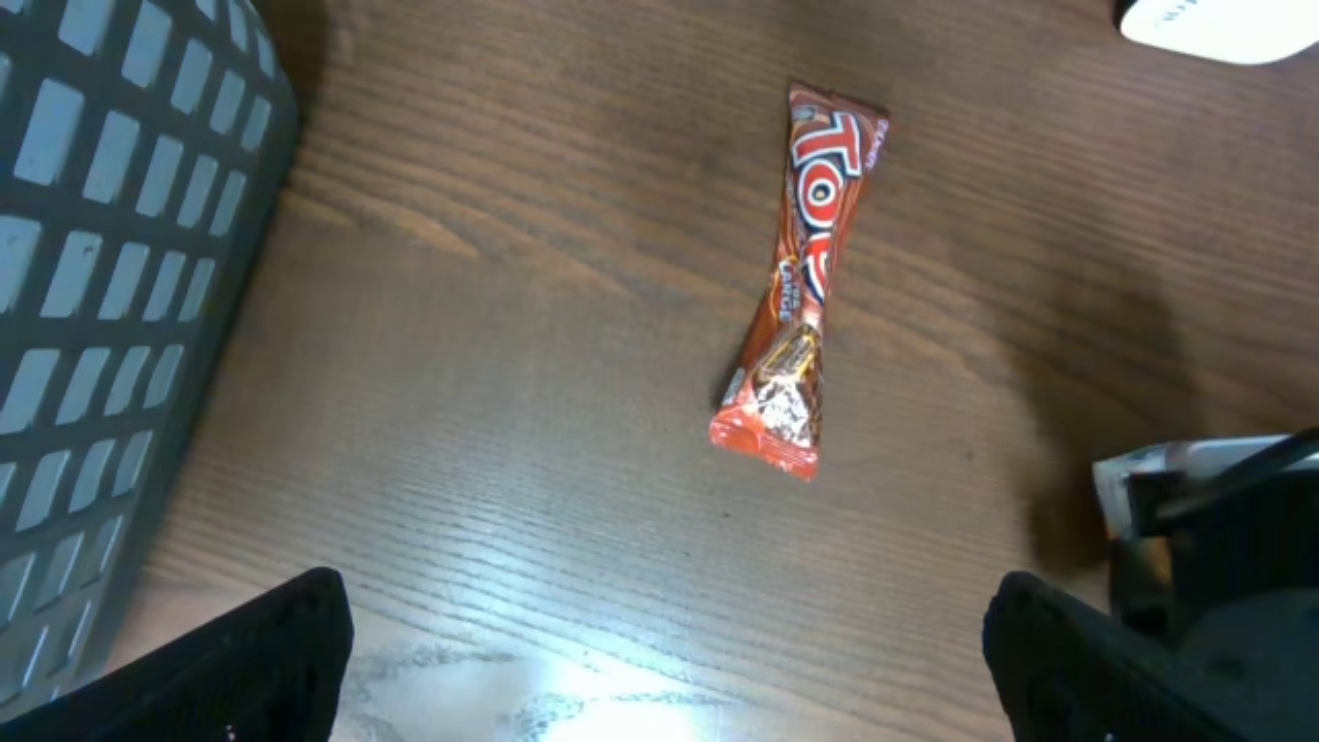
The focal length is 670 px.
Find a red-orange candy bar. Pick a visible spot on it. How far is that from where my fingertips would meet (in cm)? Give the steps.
Where the fingertips would meet: pixel (657, 609), depth: about 9.5 cm
Red-orange candy bar: pixel (767, 419), depth: about 30.3 cm
Ahead = object depth - fingertip depth = 30.3 - 9.5 = 20.8 cm
Right of the fingertips: about 4.7 cm
Down from the fingertips: about -1.3 cm
Distance = sqrt(ahead^2 + right^2 + down^2) = sqrt(20.8^2 + 4.7^2 + (-1.3)^2) = 21.4 cm
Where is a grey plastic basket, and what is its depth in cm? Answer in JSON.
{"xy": [149, 112], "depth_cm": 20.2}
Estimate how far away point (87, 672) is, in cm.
29.9
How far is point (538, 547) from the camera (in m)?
0.323
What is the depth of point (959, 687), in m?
0.332
